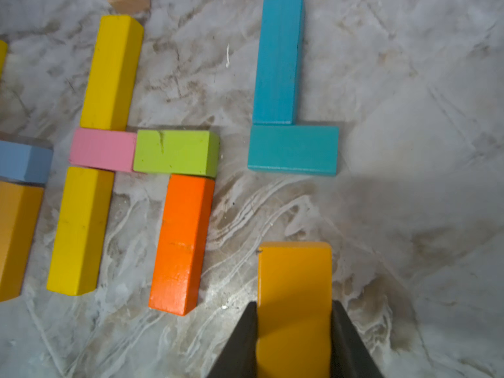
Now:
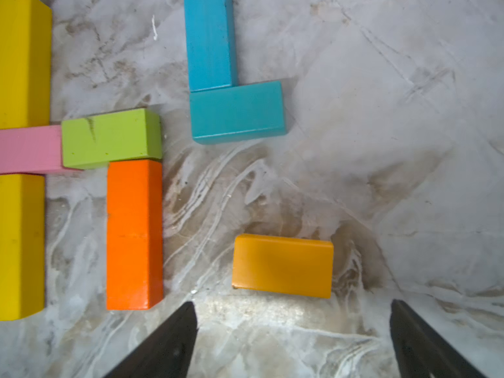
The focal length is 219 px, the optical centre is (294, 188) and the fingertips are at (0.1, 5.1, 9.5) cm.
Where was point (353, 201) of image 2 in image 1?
[392, 256]
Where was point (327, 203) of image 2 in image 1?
[365, 252]
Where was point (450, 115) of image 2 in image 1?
out of view
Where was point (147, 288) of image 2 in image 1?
[185, 296]
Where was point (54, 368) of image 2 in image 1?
[94, 344]
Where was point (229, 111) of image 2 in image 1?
[285, 148]
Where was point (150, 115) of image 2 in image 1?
[213, 138]
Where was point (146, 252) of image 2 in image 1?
[189, 263]
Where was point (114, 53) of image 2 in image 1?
[189, 74]
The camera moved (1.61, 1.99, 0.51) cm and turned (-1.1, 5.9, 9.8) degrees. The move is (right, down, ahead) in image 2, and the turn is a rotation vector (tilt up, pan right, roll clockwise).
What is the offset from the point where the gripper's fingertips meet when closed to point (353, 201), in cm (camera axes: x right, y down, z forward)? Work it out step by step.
Same point in image 1: (392, 256)
Lens distortion: small, but non-square pixels can throw off triangulation
Depth ≈ 14.4 cm
Right of the camera = (x − centre x) × depth ÷ focal length = (353 − 294) × 14.4 ÷ 219 = 3.9 cm
Down from the camera = (y − centre y) × depth ÷ focal length = (201 − 188) × 14.4 ÷ 219 = 0.9 cm
From the fingertips = (right, down, depth) − fingertips = (3.9, 0.9, 14.4) − (0.1, 5.1, 9.5) = (3.8, -4.2, 4.9) cm
Would closing now pinch that exact spot? no
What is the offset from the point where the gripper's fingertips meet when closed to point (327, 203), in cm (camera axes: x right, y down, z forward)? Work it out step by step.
Same point in image 1: (365, 252)
Lens distortion: small, but non-square pixels can throw off triangulation
Depth ≈ 14.5 cm
Right of the camera = (x − centre x) × depth ÷ focal length = (327 − 294) × 14.5 ÷ 219 = 2.2 cm
Down from the camera = (y − centre y) × depth ÷ focal length = (203 − 188) × 14.5 ÷ 219 = 1.0 cm
From the fingertips = (right, down, depth) − fingertips = (2.2, 1.0, 14.5) − (0.1, 5.1, 9.5) = (2.1, -4.1, 5.0) cm
Would closing now pinch that exact spot? no
